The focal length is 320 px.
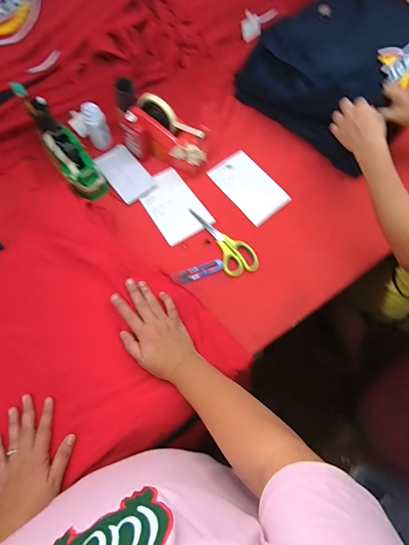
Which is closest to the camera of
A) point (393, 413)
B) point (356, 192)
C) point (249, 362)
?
point (249, 362)

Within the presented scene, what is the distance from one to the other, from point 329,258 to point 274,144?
0.326 metres

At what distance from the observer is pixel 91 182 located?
2.197 ft

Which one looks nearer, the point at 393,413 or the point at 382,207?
the point at 382,207

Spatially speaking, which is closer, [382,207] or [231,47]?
[382,207]

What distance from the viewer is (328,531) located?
0.215m

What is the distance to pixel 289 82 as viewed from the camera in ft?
2.389

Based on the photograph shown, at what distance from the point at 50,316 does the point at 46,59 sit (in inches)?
21.44

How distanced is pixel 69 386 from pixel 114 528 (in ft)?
1.185

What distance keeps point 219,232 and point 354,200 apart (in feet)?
0.987

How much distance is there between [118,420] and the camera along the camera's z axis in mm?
516

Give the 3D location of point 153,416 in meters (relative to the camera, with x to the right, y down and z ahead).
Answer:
(-0.084, 0.235, 0.523)

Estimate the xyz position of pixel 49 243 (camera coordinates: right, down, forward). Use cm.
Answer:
(-29.2, -5.4, 60.3)

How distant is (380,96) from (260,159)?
0.880 ft

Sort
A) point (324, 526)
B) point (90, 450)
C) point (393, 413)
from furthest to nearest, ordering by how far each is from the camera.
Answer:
point (393, 413), point (90, 450), point (324, 526)

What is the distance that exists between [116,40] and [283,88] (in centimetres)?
38.5

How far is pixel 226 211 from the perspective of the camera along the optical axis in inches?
27.66

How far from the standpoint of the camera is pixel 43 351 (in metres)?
0.564

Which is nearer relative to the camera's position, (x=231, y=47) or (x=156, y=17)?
(x=156, y=17)

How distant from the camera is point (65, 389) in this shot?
540mm

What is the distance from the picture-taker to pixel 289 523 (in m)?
0.236

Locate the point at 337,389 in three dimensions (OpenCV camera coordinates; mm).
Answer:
(525, 461, 1264)

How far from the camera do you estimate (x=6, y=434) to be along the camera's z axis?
519 mm
